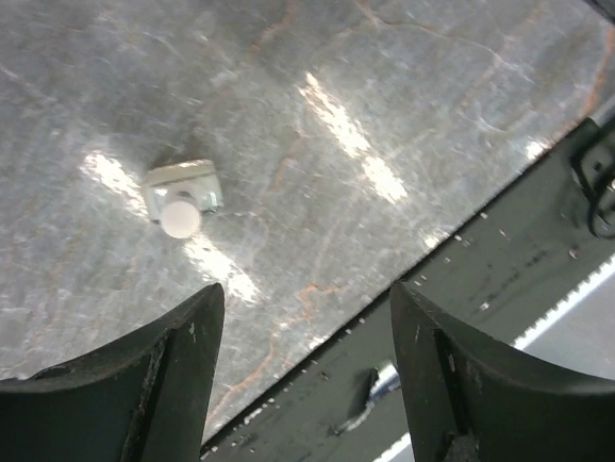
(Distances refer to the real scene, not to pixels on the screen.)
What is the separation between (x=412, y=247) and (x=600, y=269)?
17.0cm

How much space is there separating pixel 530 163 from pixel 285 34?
17.9cm

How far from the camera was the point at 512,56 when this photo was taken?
0.245 metres

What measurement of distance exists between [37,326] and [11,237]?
0.053 m

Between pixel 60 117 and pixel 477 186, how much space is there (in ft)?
0.789

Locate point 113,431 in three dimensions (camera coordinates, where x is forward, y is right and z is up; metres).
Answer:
(0.066, -0.031, -0.032)

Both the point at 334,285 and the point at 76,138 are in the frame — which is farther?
the point at 334,285

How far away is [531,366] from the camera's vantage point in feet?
0.256

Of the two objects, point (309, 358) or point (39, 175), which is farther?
point (309, 358)

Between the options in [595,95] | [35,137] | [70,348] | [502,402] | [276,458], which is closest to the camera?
[502,402]

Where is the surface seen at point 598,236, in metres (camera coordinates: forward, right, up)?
(0.300, 0.213, -0.004)

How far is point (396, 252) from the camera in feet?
0.893

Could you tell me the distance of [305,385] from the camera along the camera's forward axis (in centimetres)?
29.1

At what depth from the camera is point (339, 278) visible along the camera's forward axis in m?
0.268

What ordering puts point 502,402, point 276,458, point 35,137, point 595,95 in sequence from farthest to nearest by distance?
point 276,458, point 595,95, point 35,137, point 502,402

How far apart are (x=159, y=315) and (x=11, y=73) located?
0.464 feet

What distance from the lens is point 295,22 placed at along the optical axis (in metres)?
0.211

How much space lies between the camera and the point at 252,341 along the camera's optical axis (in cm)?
26.9

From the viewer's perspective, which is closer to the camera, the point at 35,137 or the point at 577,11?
the point at 35,137

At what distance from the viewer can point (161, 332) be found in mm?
99

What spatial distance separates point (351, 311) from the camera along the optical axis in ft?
0.918

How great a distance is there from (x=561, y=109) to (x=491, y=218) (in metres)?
0.081

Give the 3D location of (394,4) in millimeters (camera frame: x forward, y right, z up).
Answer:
(219, 45, 118)
